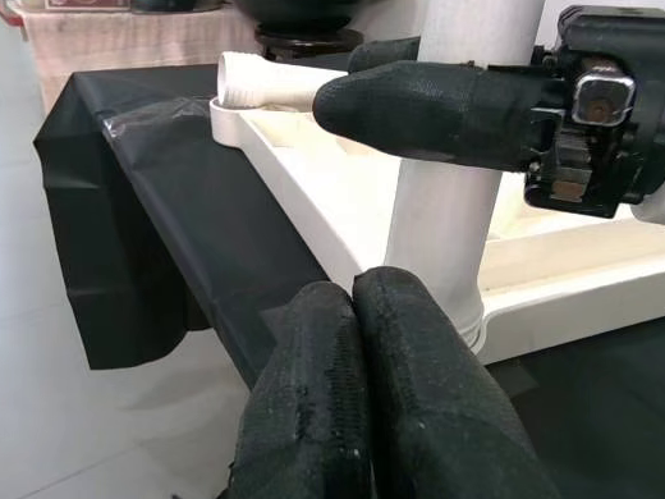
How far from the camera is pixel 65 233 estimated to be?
0.722 metres

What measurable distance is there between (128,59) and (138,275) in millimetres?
586

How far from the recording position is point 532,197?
160mm

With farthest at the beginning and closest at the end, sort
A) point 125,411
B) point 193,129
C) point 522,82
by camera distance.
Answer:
point 125,411
point 193,129
point 522,82

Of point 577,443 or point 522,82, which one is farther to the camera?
point 577,443

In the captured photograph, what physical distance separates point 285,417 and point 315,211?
25.1 cm

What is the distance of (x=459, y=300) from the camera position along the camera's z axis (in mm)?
207

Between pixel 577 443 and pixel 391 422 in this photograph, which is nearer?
pixel 391 422

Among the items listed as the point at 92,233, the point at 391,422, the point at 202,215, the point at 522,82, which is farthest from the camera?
the point at 92,233

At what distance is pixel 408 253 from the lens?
197mm

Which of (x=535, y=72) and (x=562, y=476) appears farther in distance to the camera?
(x=562, y=476)

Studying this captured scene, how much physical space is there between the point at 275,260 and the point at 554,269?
16.3cm

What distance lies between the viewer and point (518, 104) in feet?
0.484

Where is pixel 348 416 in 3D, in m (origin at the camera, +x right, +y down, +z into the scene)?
(0.002, 0.020, 0.063)

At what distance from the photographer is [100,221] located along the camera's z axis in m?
0.725

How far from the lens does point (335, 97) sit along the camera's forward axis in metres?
0.159

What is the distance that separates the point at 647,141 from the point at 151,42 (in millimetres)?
1181

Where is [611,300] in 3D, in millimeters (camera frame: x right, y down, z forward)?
(148, 27, 276)

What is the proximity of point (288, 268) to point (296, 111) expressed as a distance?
0.617 feet

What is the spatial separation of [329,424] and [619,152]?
0.124 meters

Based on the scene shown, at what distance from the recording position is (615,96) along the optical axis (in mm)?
137

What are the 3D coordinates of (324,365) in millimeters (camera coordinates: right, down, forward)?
(-1, 16, 70)

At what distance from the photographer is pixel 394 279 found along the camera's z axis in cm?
8.5
